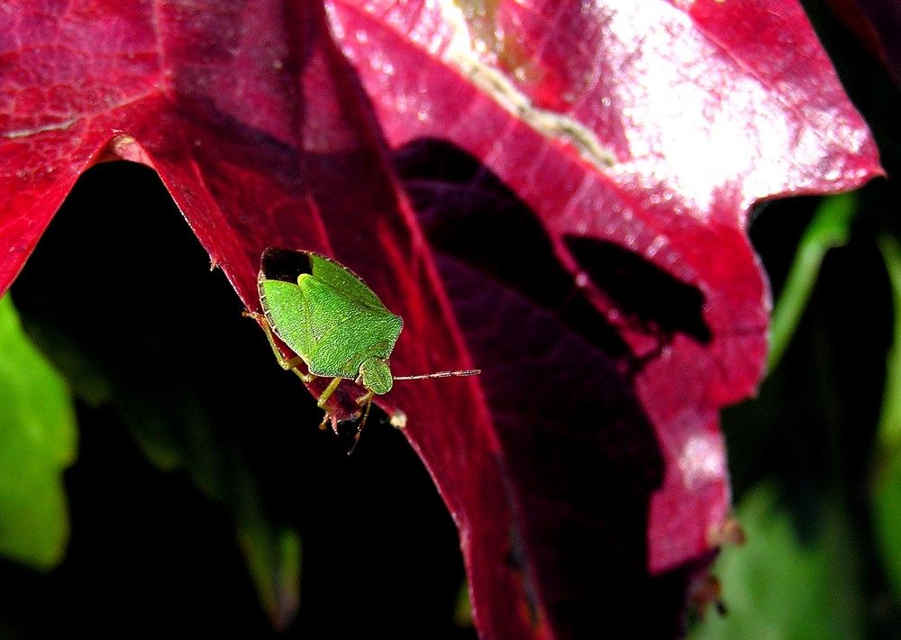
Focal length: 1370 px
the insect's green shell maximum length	1.2 cm.
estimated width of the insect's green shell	0.7 cm.
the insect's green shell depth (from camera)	9.9 cm.
